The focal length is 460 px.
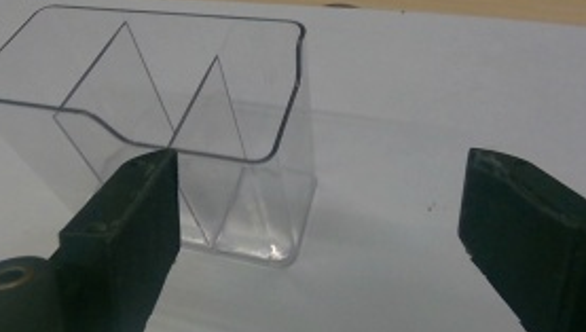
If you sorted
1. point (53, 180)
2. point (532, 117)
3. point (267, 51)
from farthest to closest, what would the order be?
point (532, 117) > point (53, 180) > point (267, 51)

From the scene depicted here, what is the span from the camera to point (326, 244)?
0.767 ft

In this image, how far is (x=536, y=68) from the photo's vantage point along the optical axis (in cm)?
29.5

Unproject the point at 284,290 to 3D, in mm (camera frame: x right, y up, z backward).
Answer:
(-4, -59, -221)

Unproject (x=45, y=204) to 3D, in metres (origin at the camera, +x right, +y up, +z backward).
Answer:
(-0.145, -0.022, -0.264)

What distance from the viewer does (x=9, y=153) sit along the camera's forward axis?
291mm

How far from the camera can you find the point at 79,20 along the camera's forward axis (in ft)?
0.663

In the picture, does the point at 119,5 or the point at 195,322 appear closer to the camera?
the point at 195,322

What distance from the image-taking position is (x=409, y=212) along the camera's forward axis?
241mm

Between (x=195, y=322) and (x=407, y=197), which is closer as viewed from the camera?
(x=195, y=322)

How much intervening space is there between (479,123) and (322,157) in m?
0.094

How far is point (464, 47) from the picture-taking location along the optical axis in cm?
31.2

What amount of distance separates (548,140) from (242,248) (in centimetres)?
18.0

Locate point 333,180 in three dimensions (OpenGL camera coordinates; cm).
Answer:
(2.2, -0.8, -25.7)

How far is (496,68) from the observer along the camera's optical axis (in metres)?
0.298

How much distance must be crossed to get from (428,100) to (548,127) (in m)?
0.069

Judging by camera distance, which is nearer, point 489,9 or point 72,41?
point 72,41

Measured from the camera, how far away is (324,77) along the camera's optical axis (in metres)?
0.308

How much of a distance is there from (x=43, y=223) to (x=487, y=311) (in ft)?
0.769

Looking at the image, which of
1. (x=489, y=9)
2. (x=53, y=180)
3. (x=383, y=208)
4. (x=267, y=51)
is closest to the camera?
(x=267, y=51)

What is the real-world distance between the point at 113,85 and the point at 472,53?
228mm

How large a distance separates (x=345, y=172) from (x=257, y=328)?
3.83 inches

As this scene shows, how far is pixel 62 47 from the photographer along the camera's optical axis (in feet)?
0.675
